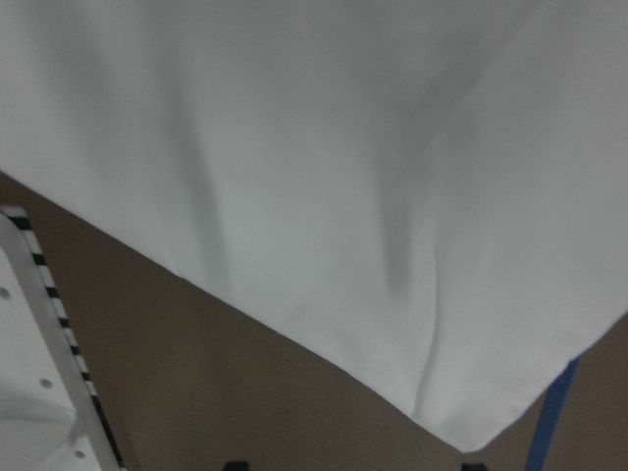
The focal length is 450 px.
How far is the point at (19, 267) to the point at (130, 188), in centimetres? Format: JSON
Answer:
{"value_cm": 8.8}
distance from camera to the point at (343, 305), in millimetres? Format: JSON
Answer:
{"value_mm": 227}
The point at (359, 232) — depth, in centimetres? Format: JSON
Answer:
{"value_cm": 20.8}
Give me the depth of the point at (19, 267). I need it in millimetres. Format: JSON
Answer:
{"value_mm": 239}
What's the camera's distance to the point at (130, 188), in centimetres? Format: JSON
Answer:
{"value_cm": 20.7}
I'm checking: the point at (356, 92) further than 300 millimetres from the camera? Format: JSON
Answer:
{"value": false}
